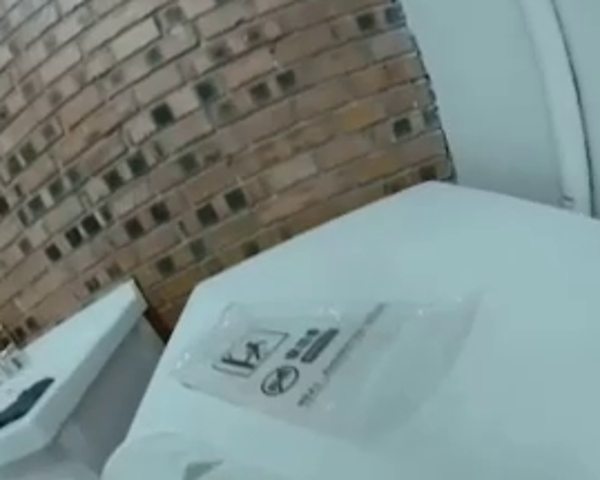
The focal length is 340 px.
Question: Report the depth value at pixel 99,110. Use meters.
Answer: 0.73 meters

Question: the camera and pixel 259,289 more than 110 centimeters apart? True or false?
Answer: false

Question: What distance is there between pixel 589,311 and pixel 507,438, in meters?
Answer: 0.14 meters

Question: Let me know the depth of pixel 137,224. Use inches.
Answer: 31 inches

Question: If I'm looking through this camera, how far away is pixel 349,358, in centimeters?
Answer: 28 centimeters

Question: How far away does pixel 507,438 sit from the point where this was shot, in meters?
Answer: 0.15 meters

